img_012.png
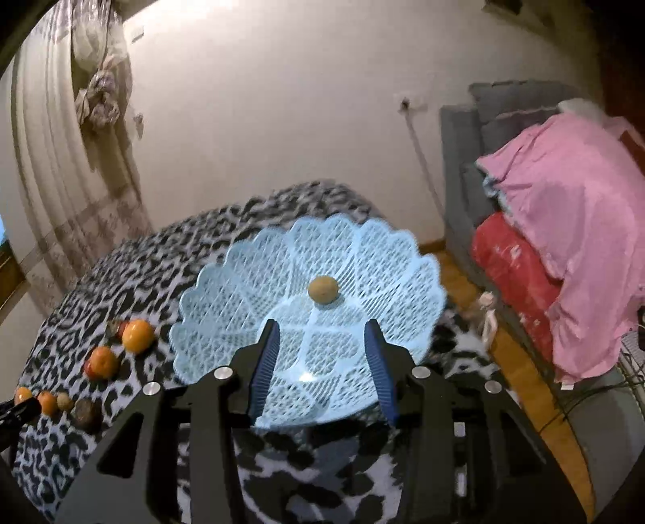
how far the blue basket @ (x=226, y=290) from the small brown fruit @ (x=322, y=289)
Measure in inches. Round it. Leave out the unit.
4

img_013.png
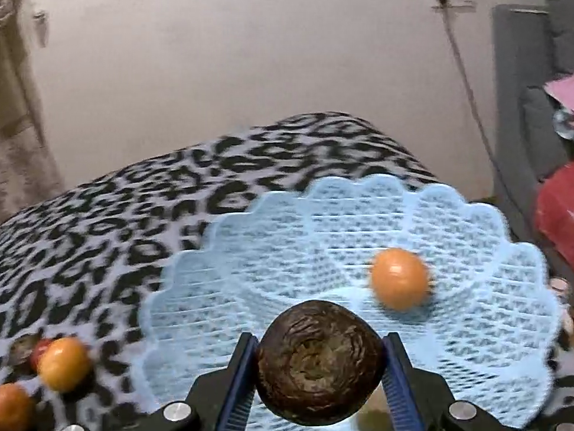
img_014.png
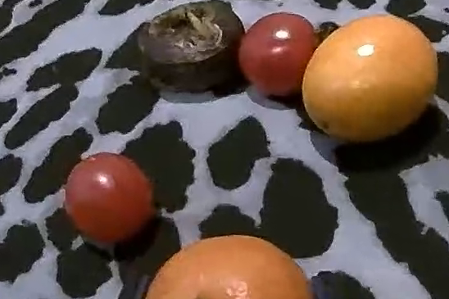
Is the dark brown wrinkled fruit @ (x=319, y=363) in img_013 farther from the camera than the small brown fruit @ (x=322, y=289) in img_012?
No

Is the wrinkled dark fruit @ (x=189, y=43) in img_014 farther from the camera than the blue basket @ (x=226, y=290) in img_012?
No

